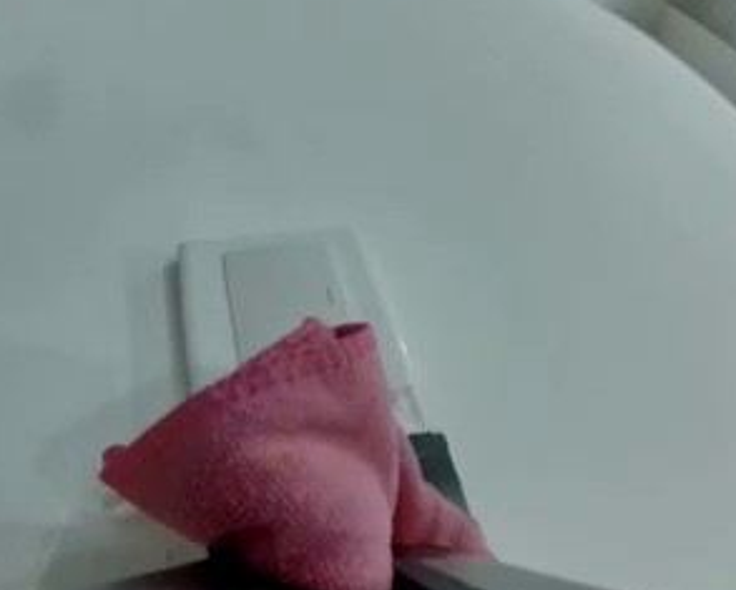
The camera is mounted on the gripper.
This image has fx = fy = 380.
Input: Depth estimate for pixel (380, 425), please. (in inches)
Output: Approx. 4 inches
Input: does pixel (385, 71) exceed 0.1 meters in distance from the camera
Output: Yes
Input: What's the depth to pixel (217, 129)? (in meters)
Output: Approx. 0.20 meters
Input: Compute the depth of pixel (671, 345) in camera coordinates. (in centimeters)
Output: Approx. 18 centimeters
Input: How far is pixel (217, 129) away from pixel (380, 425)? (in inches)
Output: Approx. 7 inches
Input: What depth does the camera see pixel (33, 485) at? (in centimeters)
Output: Approx. 9 centimeters
